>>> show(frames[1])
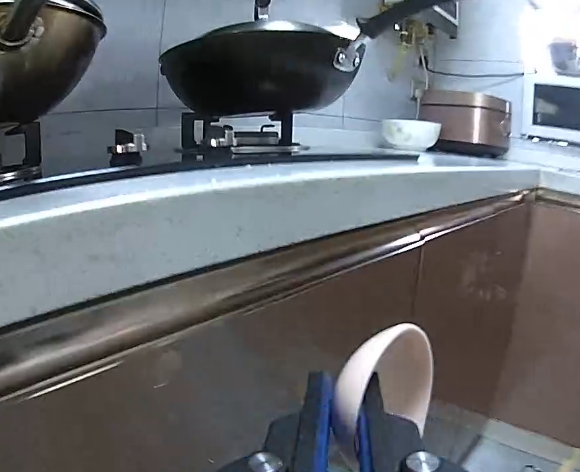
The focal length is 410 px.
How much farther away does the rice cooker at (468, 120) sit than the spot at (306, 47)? 69 cm
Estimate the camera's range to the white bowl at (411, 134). 113 cm
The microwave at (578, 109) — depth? 112 cm
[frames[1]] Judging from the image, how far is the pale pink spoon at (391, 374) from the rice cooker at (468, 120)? 126 cm
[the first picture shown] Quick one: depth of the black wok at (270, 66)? 51 cm
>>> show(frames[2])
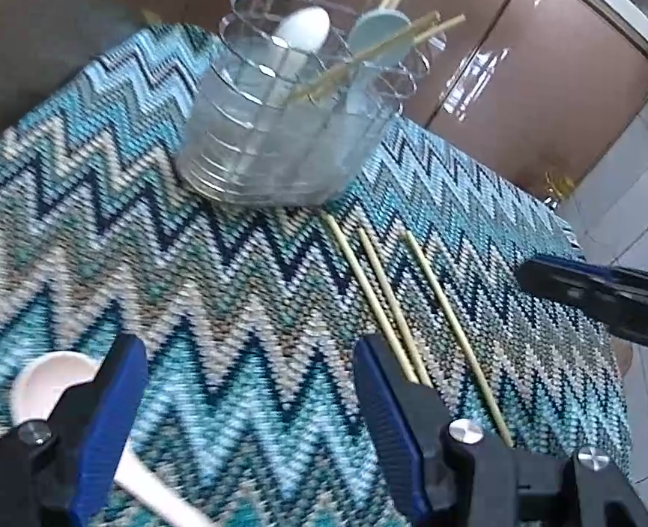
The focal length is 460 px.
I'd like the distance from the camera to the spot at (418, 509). 7 cm
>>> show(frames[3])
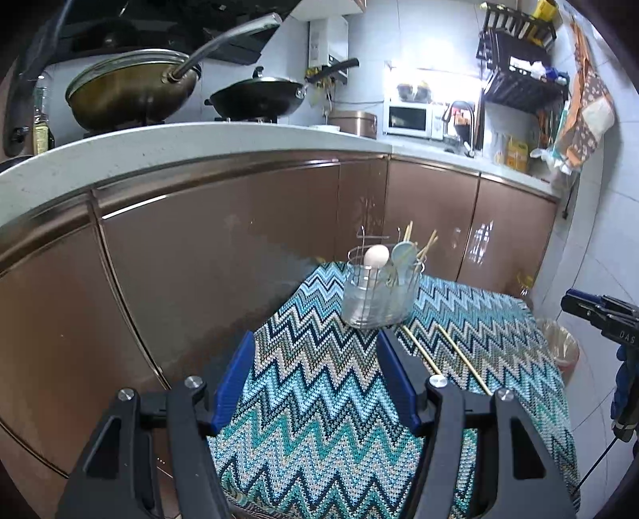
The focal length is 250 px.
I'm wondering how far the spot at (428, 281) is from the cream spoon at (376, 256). 26 cm
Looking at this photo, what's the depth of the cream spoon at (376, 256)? 41 cm
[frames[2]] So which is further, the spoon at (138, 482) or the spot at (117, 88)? the spot at (117, 88)
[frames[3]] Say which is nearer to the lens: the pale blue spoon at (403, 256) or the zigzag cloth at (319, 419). the zigzag cloth
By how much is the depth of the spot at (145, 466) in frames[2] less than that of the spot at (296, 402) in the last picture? 11 cm
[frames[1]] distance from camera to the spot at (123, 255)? 19 cm
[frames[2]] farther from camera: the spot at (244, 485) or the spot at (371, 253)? the spot at (371, 253)
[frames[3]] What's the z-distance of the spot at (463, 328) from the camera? 43 cm
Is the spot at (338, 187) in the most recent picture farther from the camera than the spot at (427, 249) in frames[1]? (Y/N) Y
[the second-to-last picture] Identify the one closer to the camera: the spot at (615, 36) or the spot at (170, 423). the spot at (170, 423)
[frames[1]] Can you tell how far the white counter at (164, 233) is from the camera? 20 cm
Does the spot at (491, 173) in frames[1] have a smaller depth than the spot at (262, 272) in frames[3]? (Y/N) N
